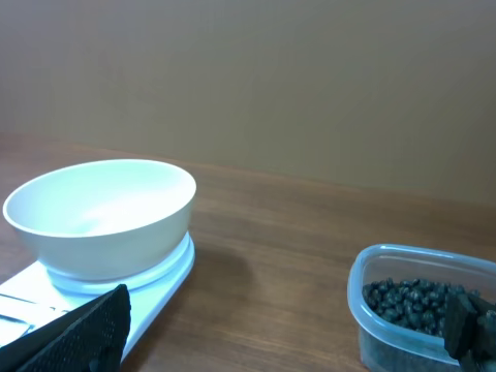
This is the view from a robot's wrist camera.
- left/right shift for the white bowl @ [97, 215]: Left: 9.0 inches
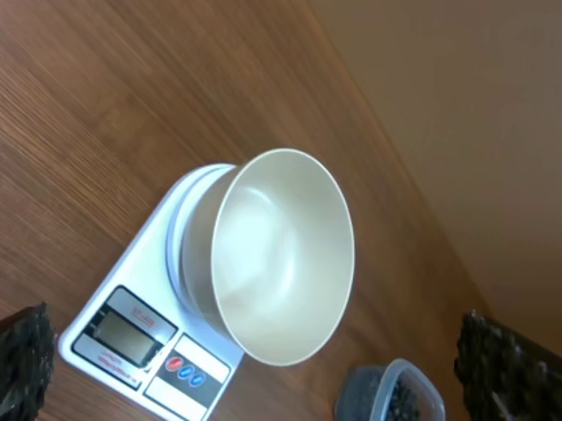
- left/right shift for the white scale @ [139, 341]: Left: 3.8 inches
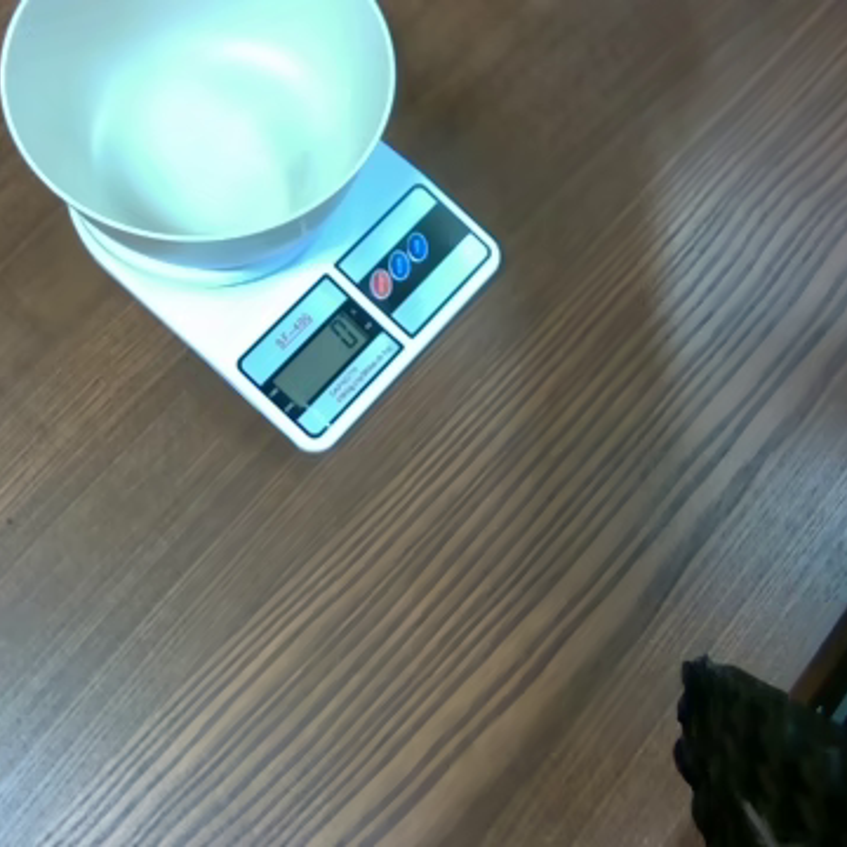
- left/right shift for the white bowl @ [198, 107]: Left: 2.8 inches
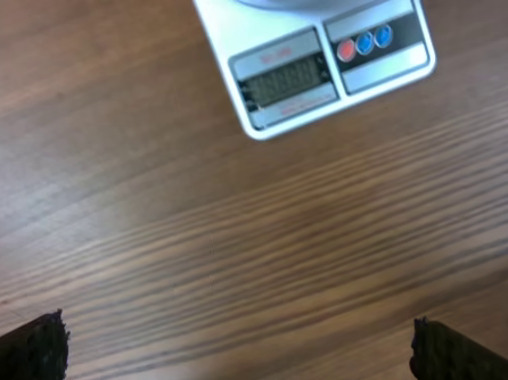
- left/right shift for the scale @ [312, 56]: Right: 1.9 inches
